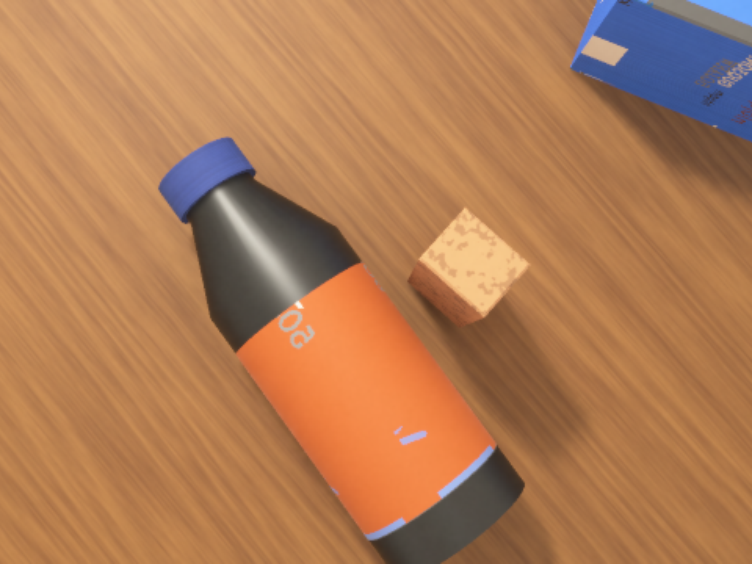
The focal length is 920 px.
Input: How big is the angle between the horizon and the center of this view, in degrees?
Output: 85 degrees.
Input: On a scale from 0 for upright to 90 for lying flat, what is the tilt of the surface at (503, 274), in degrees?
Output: 89 degrees.
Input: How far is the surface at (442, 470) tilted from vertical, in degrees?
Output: 76 degrees.
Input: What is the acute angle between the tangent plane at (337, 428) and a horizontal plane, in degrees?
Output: 27 degrees.
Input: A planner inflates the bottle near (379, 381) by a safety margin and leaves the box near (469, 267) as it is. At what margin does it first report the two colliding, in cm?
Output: 1 cm.
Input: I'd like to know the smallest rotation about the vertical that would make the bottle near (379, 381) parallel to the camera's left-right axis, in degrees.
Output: 54 degrees.
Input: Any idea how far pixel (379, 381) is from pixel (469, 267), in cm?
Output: 4 cm.
